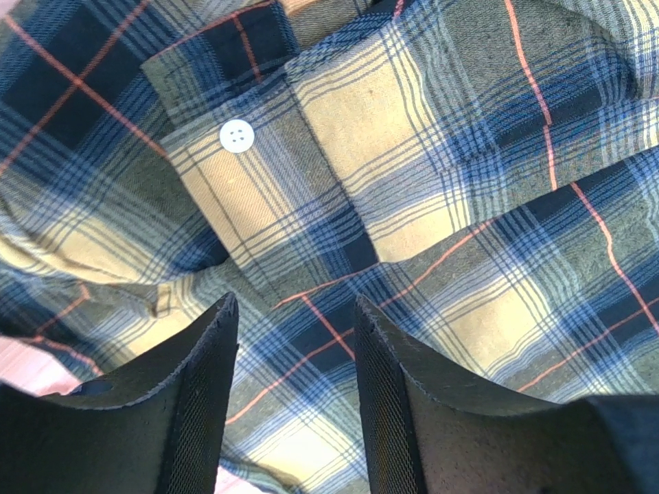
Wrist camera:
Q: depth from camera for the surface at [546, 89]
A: 19.2 cm
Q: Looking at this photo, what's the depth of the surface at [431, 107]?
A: 18.4 cm
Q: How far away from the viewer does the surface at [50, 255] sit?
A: 17.0 cm
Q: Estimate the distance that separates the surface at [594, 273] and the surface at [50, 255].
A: 25.8 cm
